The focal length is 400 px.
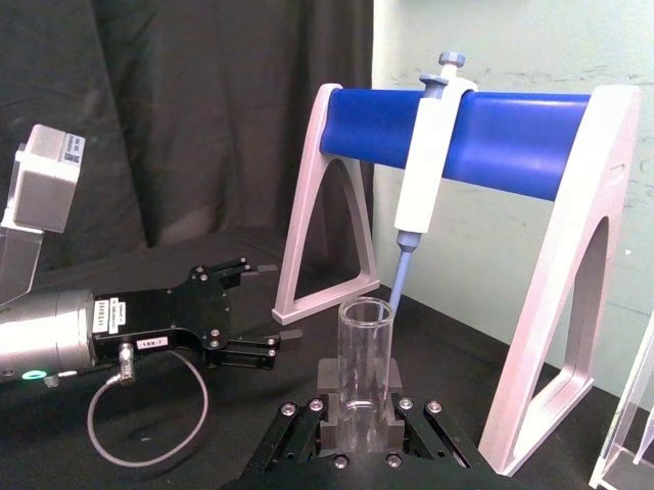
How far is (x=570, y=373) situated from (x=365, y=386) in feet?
1.098

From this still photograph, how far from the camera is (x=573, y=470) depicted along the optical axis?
31.0 cm

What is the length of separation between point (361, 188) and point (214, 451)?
0.327m

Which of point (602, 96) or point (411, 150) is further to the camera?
point (411, 150)

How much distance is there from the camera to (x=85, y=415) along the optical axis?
357 mm

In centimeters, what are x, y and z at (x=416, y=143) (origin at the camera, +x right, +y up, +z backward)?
(6.8, 7.8, -30.5)

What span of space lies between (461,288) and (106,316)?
710 millimetres

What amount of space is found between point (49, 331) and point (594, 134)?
0.364m

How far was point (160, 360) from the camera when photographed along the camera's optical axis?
1.397 feet

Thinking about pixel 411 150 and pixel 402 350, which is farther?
pixel 402 350

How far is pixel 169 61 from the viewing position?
638mm

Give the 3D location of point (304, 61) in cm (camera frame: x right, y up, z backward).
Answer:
(-4.2, 34.3, -74.7)

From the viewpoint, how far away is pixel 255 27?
68.8 cm

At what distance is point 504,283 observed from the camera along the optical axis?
76.2cm

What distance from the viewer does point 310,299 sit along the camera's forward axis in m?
0.528

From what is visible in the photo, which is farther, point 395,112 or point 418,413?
point 395,112

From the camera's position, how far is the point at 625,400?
0.864 ft

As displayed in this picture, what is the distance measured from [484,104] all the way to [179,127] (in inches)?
21.26

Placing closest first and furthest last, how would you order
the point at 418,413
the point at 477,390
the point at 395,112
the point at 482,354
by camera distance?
the point at 418,413
the point at 395,112
the point at 477,390
the point at 482,354

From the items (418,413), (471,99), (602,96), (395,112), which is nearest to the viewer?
(418,413)

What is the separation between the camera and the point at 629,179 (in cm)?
56.7

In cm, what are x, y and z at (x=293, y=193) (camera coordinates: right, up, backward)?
(-6.8, 10.8, -83.4)

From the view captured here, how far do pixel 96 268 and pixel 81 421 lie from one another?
34.4cm
